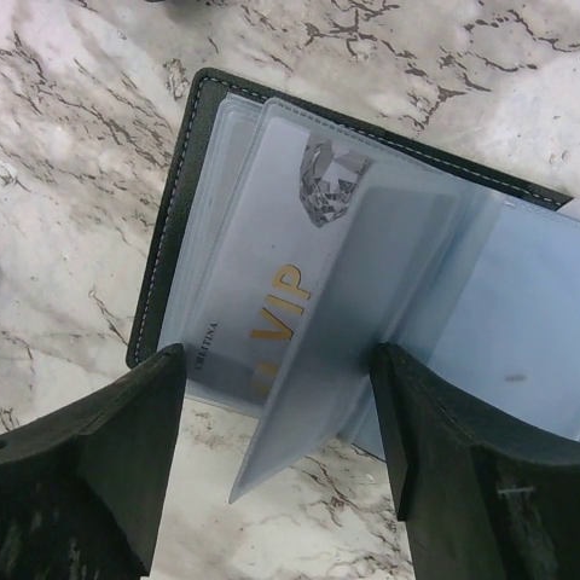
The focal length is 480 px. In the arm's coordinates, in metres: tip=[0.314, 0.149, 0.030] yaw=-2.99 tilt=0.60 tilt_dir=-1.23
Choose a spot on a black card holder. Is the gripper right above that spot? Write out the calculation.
Black card holder: pixel (213, 85)
Where the gripper would land: (286, 355)
Gap right in the image ~ -0.021 m
Gap up in the image ~ 0.081 m
Image right, in the arm's axes = (cos(yaw), sin(yaw)) = (cos(-2.99), sin(-2.99)) = (-0.989, -0.151)
Image up, in the arm's axes = (-sin(yaw), cos(yaw)) = (0.151, -0.989)
Move = gap right * image right + gap up * image up = -0.021 * (-0.989, -0.151) + 0.081 * (0.151, -0.989) = (0.033, -0.077) m
Goal = tip + move = (0.314, 0.149) + (0.033, -0.077) = (0.347, 0.072) m
Distance to move = sqrt(0.033**2 + (-0.077)**2) = 0.084 m
Lined up (within 0.02 m)? 0.084 >= 0.02, so no
